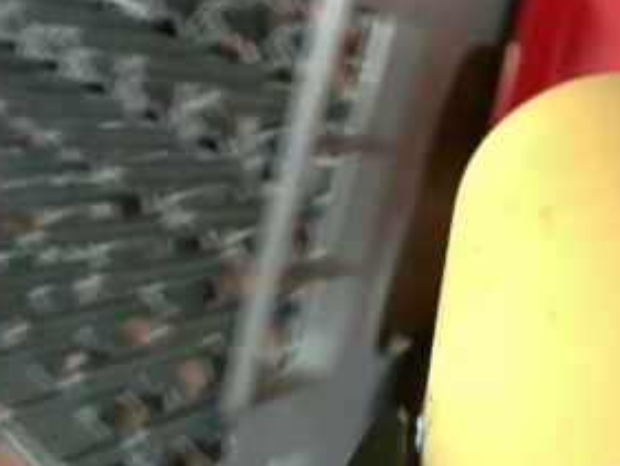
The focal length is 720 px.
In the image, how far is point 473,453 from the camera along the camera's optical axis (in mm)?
63

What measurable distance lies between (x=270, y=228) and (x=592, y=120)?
0.17 meters

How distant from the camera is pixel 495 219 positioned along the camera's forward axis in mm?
92

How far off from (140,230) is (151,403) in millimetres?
109

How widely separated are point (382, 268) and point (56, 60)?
28.7 centimetres

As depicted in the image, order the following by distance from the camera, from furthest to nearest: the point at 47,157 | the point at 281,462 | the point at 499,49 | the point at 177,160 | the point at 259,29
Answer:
the point at 47,157 → the point at 177,160 → the point at 259,29 → the point at 281,462 → the point at 499,49

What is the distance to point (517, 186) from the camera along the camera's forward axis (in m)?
0.09

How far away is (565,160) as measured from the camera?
0.09m

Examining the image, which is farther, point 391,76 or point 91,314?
point 91,314

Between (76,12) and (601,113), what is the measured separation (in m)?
0.43

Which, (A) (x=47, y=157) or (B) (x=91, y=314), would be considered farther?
(A) (x=47, y=157)

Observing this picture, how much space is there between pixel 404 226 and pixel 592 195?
0.23 metres

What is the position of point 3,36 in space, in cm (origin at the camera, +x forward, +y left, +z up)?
(51.5, 20.6, 13.5)

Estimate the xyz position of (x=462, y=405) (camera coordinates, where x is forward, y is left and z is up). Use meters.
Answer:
(0.069, -0.015, -0.017)

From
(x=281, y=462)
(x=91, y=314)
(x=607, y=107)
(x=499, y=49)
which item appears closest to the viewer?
(x=607, y=107)

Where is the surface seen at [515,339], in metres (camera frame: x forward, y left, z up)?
(0.069, -0.020, -0.010)

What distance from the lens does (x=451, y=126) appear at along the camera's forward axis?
301 millimetres

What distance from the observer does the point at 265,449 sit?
30.5 centimetres

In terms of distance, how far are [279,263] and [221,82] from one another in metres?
0.16

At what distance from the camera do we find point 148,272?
17.30 inches

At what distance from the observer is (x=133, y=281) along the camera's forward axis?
0.45 metres

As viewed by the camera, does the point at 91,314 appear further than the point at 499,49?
Yes

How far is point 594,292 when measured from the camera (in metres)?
0.07
